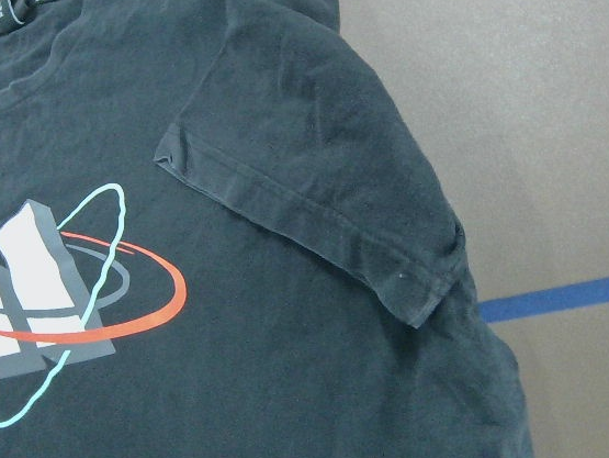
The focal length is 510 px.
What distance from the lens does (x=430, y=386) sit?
22.1 centimetres

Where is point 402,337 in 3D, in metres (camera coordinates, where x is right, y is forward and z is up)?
(0.044, 0.231, -0.049)

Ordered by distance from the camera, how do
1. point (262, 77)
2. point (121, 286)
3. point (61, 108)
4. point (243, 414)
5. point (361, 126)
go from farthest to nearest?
point (61, 108) > point (121, 286) > point (262, 77) > point (243, 414) > point (361, 126)

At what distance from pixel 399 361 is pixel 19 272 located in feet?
0.823

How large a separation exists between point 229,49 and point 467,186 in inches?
6.20

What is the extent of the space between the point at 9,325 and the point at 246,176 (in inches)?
7.41

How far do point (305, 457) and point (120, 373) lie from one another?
117mm

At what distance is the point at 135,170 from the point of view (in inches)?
12.21

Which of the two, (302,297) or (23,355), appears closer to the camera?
(302,297)

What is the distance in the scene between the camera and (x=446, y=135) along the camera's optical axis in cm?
24.9

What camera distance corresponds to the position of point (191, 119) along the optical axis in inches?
11.72

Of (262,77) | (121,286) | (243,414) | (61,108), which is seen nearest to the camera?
(243,414)

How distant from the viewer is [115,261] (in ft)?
0.989

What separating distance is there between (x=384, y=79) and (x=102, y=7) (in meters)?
0.215

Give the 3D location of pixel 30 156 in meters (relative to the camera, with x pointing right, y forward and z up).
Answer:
(-0.190, 0.345, 0.050)

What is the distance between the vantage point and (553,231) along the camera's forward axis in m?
0.224

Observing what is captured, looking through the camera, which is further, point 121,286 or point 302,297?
point 121,286

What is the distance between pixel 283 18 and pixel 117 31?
146 mm

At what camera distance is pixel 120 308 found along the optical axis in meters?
0.294

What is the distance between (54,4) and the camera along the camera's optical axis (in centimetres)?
36.6

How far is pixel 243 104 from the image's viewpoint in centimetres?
28.3

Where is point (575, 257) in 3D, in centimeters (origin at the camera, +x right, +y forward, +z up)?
(11.5, 21.9, -1.2)

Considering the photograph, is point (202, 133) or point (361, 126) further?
point (202, 133)
